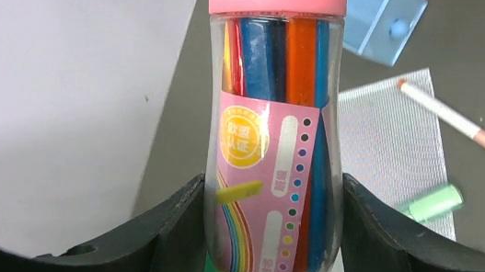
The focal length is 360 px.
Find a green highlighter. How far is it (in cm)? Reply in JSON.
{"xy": [442, 200], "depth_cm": 34.3}
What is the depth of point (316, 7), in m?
0.095
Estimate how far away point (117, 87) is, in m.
0.594
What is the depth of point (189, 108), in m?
0.623
